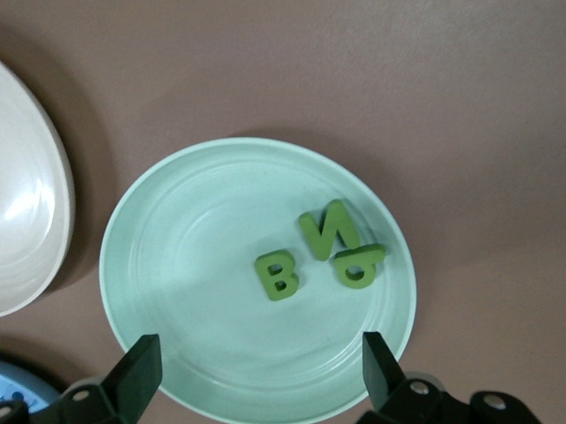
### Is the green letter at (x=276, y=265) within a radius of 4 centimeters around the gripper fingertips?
No

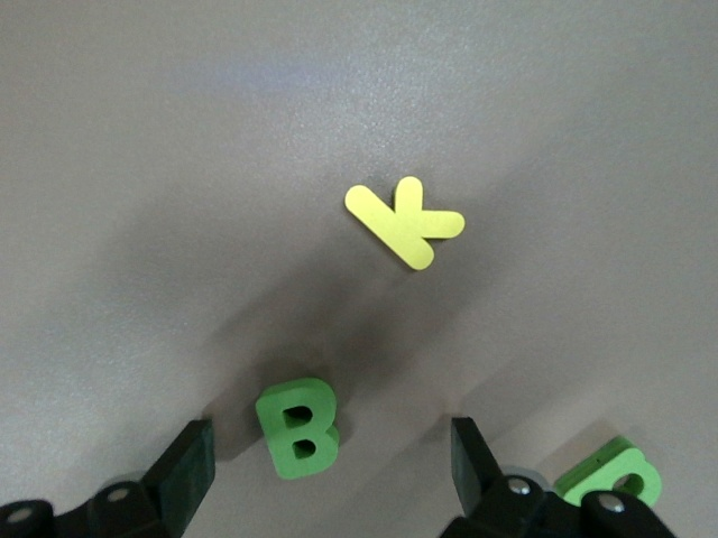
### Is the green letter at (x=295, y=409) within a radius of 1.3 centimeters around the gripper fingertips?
No

